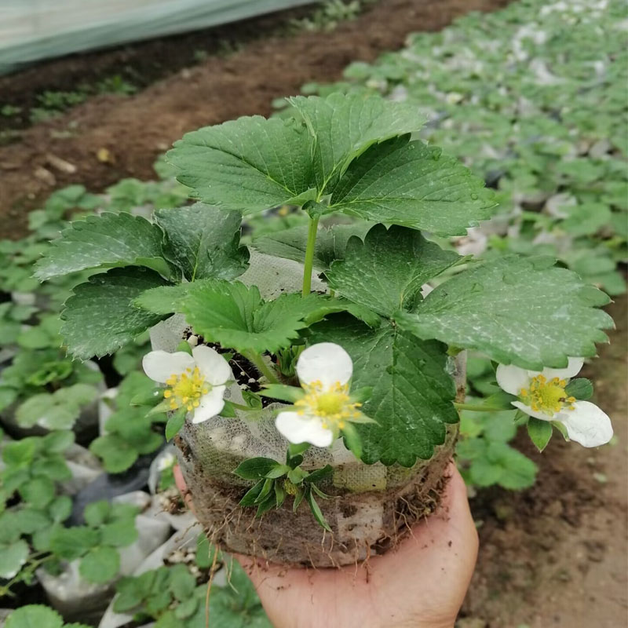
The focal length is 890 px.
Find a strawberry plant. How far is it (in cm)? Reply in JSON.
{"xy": [326, 321], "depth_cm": 29.3}
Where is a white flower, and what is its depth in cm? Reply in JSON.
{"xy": [556, 401], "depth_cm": 29.3}
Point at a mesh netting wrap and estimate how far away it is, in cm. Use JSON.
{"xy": [348, 487], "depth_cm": 33.4}
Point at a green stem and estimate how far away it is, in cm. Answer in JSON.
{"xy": [309, 256], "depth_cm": 31.7}
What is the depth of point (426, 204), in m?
0.308
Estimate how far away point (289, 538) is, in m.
0.356
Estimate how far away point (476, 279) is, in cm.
30.1
